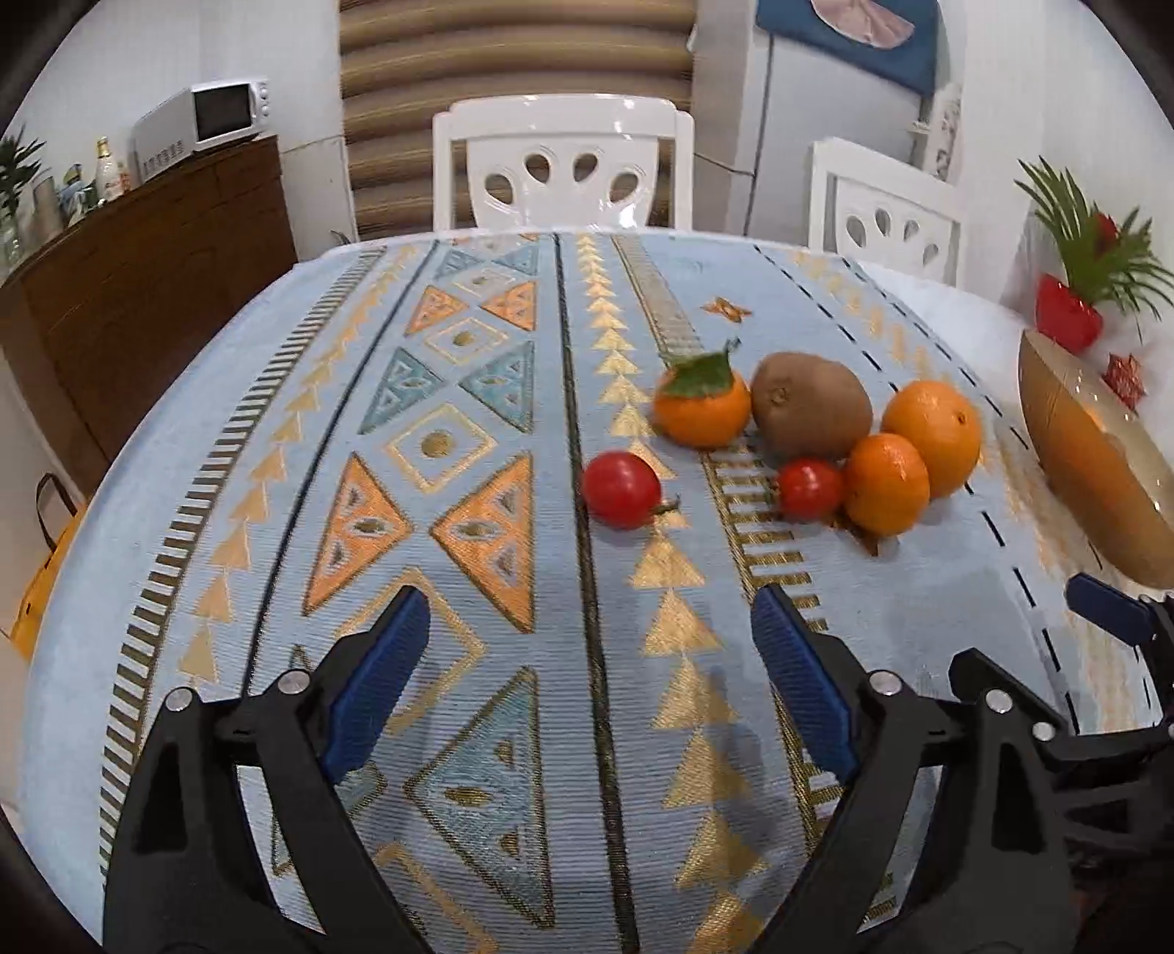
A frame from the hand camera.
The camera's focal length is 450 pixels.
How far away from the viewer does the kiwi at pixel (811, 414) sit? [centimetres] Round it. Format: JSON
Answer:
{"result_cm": 17}
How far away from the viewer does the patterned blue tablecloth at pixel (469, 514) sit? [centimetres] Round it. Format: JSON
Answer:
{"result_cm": 18}
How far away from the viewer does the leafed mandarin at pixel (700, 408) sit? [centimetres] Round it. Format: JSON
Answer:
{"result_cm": 19}
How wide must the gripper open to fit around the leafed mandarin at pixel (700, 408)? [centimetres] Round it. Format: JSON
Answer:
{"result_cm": 5}
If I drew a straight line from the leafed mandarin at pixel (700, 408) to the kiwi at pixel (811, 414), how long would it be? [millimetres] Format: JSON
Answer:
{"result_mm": 49}
